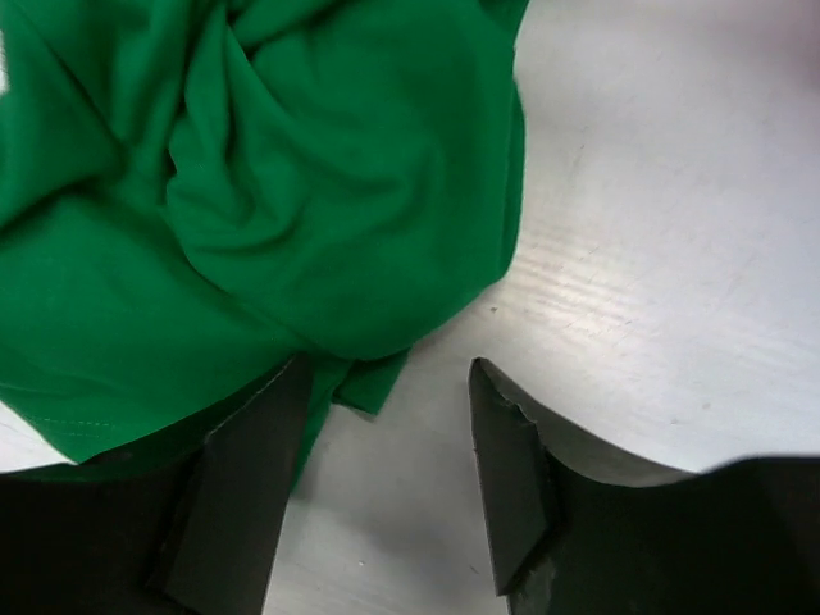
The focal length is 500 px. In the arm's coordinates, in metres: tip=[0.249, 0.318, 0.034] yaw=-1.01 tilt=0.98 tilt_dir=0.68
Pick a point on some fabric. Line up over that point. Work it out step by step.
Fabric: at (246, 185)
Going straight down, the gripper lands at: (396, 369)
Offset right in the image: about -0.036 m
Offset up in the image: about 0.051 m
Image right, in the arm's axes = (cos(yaw), sin(yaw)) = (cos(-1.01), sin(-1.01)) = (0.532, -0.847)
Image up, in the arm's axes = (-sin(yaw), cos(yaw)) = (0.847, 0.532)
Move = offset right * image right + offset up * image up = -0.036 * (0.532, -0.847) + 0.051 * (0.847, 0.532) = (0.024, 0.058) m
New position = tip + move = (0.249, 0.318) + (0.024, 0.058) = (0.273, 0.376) m
Distance to move = sqrt(0.024^2 + 0.058^2) = 0.063 m
Lined up before the move (within 0.02 m)? 0.063 >= 0.02, so no
